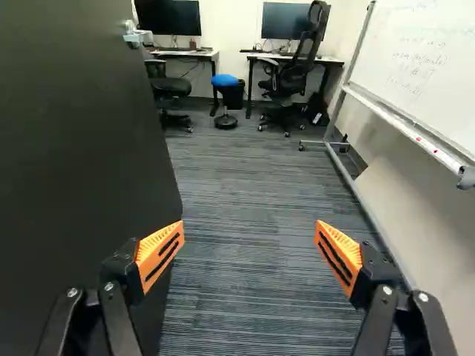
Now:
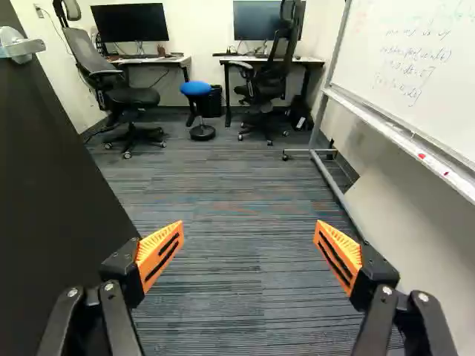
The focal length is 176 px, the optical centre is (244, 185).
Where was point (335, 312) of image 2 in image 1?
hidden
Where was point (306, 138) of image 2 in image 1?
[322, 132]
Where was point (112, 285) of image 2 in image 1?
on the gripper
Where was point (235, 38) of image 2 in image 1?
[262, 37]
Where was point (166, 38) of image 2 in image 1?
[199, 34]
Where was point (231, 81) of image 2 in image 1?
[254, 77]
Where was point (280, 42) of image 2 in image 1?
[306, 42]
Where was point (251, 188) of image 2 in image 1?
[270, 171]
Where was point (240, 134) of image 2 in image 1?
[260, 125]
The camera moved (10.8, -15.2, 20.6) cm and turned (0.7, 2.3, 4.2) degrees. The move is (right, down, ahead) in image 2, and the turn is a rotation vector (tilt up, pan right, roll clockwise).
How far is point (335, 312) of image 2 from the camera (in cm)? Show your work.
In image 1: hidden, so can't triangulate
Depth ≈ 83.1 cm
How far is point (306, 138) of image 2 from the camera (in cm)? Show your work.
In image 1: (322, 132)
Lens distortion: small
With the camera's turn undone = (322, 132) rotated by (-0.7, -2.3, -4.2) degrees = (310, 130)
Disparity in y = 130 - 138 = -8 px, too small to triangulate
Depth ≈ 224.0 cm
